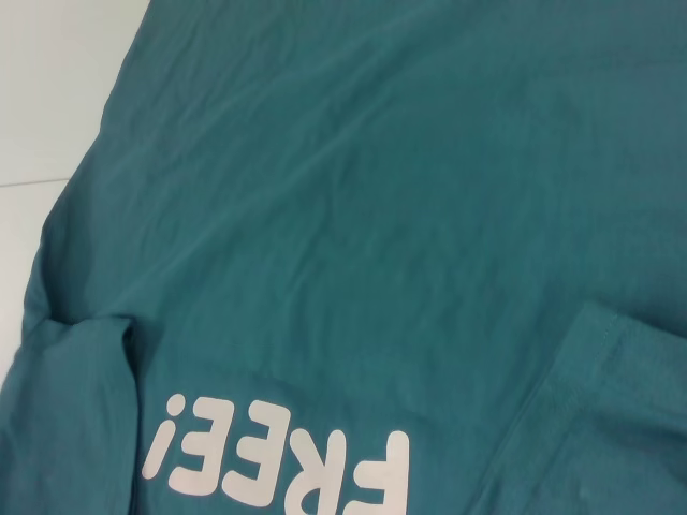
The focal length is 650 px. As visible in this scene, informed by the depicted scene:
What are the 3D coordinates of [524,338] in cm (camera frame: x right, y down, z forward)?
(8.5, 3.8, 31.7)

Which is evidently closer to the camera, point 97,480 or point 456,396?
point 456,396

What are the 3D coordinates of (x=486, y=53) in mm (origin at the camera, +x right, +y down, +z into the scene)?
(85, -128, 405)

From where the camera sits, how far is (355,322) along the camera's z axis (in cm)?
36.6

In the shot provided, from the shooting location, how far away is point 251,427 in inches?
14.55

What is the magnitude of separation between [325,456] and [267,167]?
0.20 meters

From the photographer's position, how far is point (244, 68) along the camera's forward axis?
0.51m

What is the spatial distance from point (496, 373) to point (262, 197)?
20.5 cm

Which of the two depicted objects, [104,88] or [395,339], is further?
[104,88]

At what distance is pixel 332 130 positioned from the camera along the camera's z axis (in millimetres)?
438

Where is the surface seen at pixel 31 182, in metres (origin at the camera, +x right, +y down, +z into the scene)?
(-0.283, -0.069, 0.583)

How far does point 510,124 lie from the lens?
0.37 metres

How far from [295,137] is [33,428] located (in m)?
0.26

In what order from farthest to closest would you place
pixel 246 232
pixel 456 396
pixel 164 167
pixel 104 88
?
pixel 104 88
pixel 164 167
pixel 246 232
pixel 456 396

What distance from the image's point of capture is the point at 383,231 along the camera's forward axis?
0.38 m

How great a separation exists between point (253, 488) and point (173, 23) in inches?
16.64

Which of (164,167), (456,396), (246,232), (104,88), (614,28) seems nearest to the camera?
(456,396)

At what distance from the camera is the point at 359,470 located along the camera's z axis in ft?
1.08

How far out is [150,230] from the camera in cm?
47.9

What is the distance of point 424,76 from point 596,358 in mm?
214

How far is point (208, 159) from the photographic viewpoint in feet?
1.59

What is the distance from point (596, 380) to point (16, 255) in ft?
1.53

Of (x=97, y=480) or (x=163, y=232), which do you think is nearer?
(x=97, y=480)
